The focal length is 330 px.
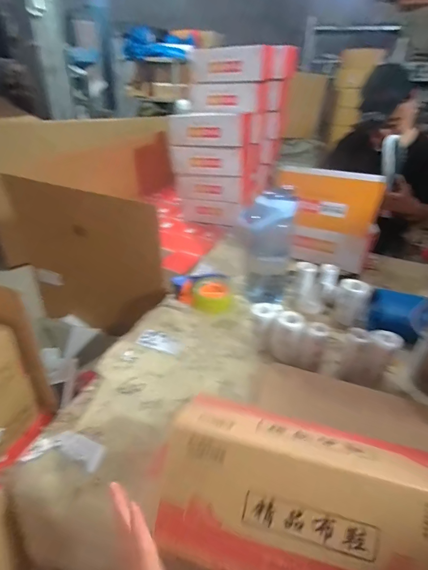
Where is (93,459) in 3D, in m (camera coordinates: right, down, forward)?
(-0.188, 0.273, 0.524)

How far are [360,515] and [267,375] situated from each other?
345 millimetres

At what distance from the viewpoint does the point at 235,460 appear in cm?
32.6

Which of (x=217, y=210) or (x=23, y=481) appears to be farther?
(x=217, y=210)

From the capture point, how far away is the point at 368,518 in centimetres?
30.3

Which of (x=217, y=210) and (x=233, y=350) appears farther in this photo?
(x=217, y=210)

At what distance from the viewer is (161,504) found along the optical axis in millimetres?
334

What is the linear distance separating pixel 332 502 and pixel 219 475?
107mm

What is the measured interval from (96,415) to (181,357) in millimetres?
204

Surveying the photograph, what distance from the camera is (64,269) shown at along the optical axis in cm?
122.8

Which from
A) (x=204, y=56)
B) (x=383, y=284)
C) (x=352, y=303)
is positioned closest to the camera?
(x=352, y=303)

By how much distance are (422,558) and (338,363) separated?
41.3cm

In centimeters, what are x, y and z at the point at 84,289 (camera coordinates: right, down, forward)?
(-46.7, 1.7, 121.0)

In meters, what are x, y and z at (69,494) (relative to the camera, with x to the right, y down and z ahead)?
(-0.212, 0.306, 0.489)

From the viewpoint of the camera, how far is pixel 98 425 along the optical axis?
22.44 inches

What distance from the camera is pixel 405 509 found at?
29.9 cm

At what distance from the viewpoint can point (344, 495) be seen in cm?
30.8

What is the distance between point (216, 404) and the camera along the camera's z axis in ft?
1.295

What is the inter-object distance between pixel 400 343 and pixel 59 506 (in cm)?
62.4

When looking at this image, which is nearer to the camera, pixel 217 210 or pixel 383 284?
pixel 383 284

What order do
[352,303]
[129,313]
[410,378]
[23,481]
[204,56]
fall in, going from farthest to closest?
[204,56] → [129,313] → [352,303] → [410,378] → [23,481]

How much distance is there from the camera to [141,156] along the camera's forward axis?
1.965 meters

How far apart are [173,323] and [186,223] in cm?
86.9
